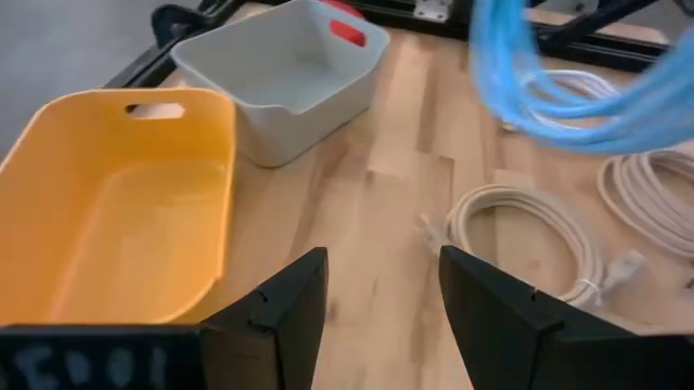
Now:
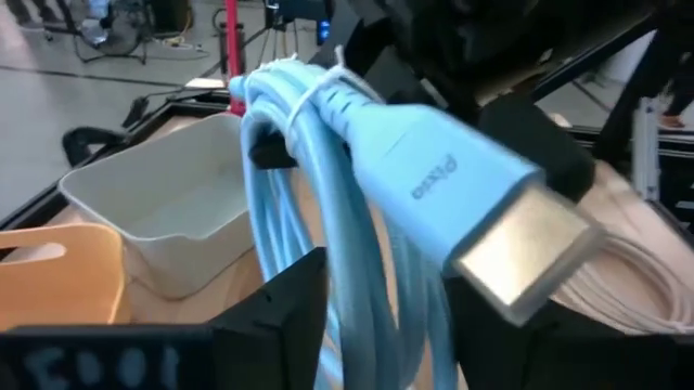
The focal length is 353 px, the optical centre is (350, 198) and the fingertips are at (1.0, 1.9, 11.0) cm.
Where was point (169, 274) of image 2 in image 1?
[268, 142]
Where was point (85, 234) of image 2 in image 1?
[200, 97]
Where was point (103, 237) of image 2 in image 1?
[216, 102]
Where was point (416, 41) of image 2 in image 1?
out of view
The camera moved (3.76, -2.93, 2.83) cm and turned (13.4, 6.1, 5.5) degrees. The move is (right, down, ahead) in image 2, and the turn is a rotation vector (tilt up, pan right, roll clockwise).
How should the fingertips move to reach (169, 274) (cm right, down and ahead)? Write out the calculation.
Same point in image 1: (268, 142)
Lens distortion: small
Without the rotation = (268, 142) rotated by (-13.4, -6.1, -5.5) degrees = (227, 235)
Disparity in x = 227 - 169 = 58 px
Pixels from centre = 227 - 350 = -123 px
Depth = (focal length * move right - pixels from centre * move ahead) / disparity = (353 * 3.76 - (-123) * 2.83) / 58 = (1327.28 - (-348.09)) / 58 = 1675.37 / 58 = 28.9 cm
Right of the camera = (x - centre x) * depth / focal length = (169 - 350) * 28.9 / 353 = -14.8 cm
Down from the camera = (y - centre y) * depth / focal length = (274 - 198) * 28.9 / 353 = 6.2 cm
From the fingertips = (right, down, depth) - fingertips = (-14.8, 6.2, 28.9) - (1.0, 1.9, 11.0) = (-15.8, 4.3, 17.9) cm
If I closed now, would that point be between the fingertips? no
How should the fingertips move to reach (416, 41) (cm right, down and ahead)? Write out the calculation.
Same point in image 1: out of view, so can't triangulate
Depth by eye ≈ 15.0 cm
Right of the camera = (x - centre x) * depth / focal length = (416 - 350) * 15.0 / 353 = 2.8 cm
Down from the camera = (y - centre y) * depth / focal length = (41 - 198) * 15.0 / 353 = -6.7 cm
From the fingertips = (right, down, depth) - fingertips = (2.8, -6.7, 15.0) - (1.0, 1.9, 11.0) = (1.8, -8.6, 4.0) cm
If I closed now, would that point be between the fingertips? no
